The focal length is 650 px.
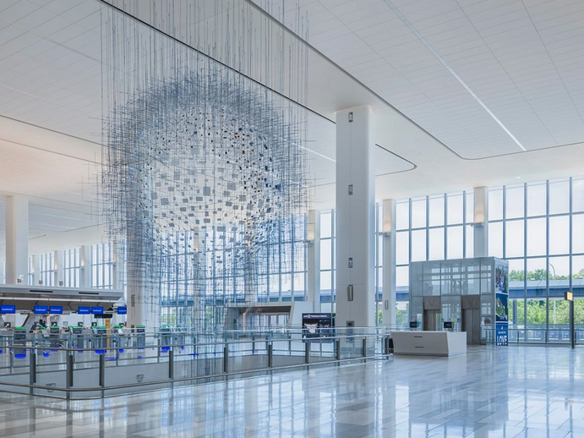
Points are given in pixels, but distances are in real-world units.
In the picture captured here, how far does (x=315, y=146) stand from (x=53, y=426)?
62.2 feet

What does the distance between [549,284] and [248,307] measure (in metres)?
24.7

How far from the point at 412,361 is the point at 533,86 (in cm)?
847

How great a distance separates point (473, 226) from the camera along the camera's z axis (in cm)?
3377

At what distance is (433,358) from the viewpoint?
1799 cm

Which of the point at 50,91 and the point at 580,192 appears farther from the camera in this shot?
the point at 580,192

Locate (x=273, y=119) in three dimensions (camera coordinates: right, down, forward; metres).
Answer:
(-0.38, -2.03, 13.21)

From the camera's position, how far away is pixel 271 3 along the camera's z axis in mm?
13259

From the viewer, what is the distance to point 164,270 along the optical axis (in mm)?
12158

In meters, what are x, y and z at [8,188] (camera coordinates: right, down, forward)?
(-13.72, -1.50, 31.74)

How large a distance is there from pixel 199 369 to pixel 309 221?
28167 millimetres

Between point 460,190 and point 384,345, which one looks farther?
point 460,190

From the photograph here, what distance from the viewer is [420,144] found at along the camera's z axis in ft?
81.0

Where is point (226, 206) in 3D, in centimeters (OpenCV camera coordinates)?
(-116, -22, 1147)

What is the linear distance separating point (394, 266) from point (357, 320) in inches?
666

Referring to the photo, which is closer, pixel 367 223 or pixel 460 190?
pixel 367 223

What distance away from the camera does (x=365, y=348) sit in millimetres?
17357

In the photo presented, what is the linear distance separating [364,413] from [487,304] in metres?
20.6

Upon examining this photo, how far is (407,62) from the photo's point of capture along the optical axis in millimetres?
16423

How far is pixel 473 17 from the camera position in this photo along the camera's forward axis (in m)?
13.9

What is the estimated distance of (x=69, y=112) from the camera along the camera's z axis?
67.1 feet

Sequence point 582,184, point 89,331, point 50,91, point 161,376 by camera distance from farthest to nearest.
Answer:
point 582,184 > point 89,331 > point 50,91 > point 161,376

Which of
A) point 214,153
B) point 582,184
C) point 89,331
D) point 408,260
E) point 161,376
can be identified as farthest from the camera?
point 408,260
